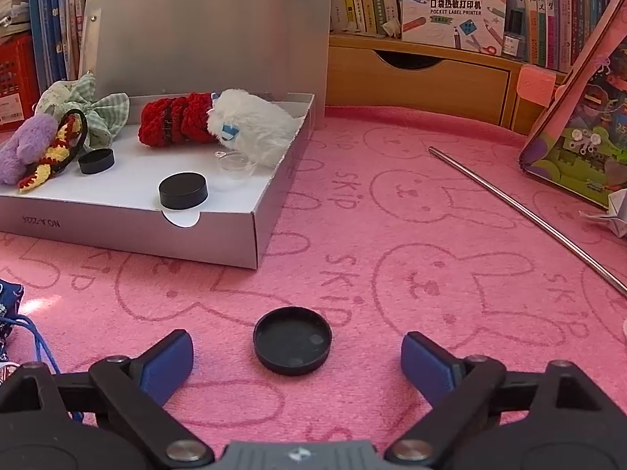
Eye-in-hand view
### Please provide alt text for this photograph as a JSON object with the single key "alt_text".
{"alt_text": "An open gripper above a pink, rabbit-patterned cloth, with a round black lid between its jaws and an open box of soft items behind it."}

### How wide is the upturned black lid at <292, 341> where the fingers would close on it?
~3.3 cm.

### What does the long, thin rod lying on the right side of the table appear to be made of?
Shiny metal

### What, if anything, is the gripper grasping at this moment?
Nothing

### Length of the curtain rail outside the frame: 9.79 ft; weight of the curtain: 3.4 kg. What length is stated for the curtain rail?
The stated length of the curtain rail is 9.79 ft.

